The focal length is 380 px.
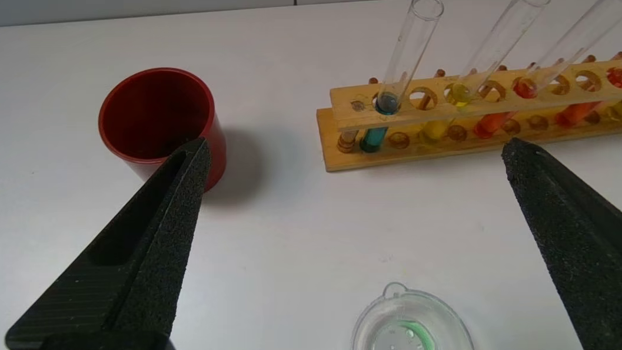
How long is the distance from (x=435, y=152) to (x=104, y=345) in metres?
0.34

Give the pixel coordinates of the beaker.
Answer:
[413,335]

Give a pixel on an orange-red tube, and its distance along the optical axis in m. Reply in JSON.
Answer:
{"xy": [534, 78], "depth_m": 0.289}

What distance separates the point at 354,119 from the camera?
0.948 ft

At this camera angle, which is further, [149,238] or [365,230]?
[365,230]

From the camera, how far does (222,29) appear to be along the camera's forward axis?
0.43 meters

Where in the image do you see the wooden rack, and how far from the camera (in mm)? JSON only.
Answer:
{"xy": [507, 102], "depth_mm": 299}

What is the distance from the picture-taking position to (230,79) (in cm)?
40.7

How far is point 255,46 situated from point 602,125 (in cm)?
38.2

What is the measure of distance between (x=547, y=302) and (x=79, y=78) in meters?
0.50

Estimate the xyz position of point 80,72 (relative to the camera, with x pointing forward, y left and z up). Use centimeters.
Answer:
(40.6, 24.4, 10.9)

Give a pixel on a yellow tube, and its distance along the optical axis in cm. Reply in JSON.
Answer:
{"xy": [472, 78], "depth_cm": 27.2}

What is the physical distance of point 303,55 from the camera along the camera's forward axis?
16.67 inches

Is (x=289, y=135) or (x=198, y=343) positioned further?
(x=289, y=135)

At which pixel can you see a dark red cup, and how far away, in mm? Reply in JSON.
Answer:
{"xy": [157, 120], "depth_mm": 339}

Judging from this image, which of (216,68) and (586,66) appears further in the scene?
(216,68)

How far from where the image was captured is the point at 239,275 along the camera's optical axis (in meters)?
0.33

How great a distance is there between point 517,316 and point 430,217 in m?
0.11

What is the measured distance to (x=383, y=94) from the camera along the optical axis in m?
0.28

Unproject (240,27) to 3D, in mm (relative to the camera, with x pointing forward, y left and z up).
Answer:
(436, 81, 170)

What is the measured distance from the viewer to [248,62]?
0.42 m

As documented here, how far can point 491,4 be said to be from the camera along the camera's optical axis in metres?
0.46
